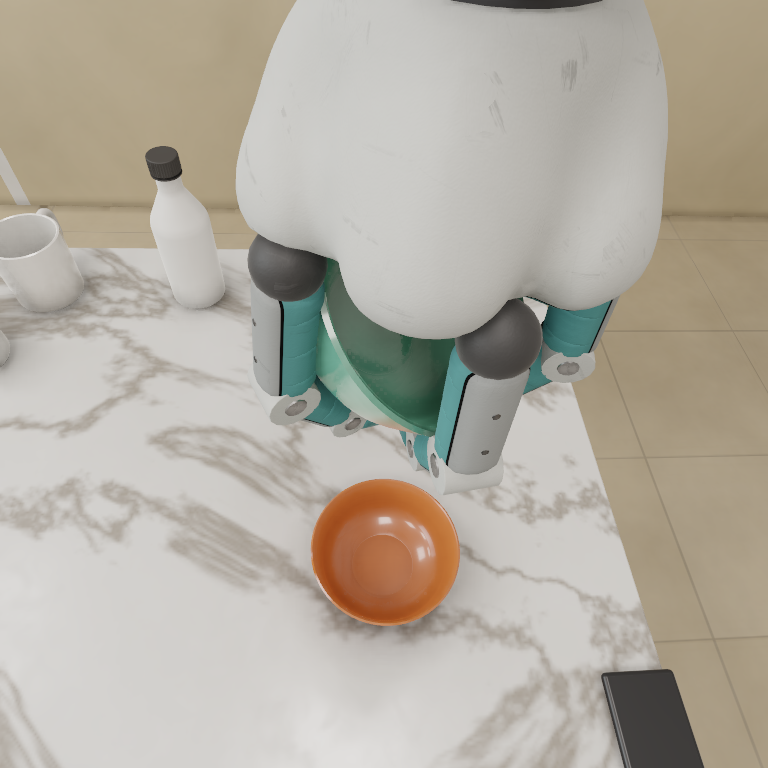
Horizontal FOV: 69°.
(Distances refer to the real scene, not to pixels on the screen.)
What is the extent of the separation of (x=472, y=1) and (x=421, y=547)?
0.448m

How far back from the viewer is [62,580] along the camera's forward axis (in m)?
0.464

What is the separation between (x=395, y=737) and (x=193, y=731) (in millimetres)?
148

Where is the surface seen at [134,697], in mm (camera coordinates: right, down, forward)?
(-187, 235, 417)

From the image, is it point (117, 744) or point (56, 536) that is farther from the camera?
point (56, 536)

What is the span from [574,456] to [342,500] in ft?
0.813

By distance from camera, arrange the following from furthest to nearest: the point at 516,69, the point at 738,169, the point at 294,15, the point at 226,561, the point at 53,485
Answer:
the point at 738,169, the point at 53,485, the point at 226,561, the point at 294,15, the point at 516,69

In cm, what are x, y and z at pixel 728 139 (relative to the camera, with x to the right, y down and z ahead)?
(117.1, -83.1, 188.9)

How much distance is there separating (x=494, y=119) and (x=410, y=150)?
1.5cm

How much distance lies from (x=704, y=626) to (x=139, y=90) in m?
2.056

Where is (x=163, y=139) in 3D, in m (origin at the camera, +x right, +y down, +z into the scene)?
(-0.705, -0.781, 1.775)

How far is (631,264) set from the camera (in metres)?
0.116

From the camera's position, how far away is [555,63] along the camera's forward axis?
0.306 ft

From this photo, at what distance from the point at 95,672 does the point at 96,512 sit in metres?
0.134

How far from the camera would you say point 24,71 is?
62.58 inches

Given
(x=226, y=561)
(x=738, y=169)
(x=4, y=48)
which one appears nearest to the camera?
(x=226, y=561)

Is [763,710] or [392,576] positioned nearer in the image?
[392,576]

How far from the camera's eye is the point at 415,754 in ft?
1.335

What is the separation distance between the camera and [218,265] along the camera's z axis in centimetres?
63.3

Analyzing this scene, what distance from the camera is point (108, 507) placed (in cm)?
50.3

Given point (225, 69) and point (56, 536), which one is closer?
point (56, 536)

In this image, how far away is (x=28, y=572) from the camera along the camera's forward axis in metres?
0.466

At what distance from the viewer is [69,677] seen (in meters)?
0.422
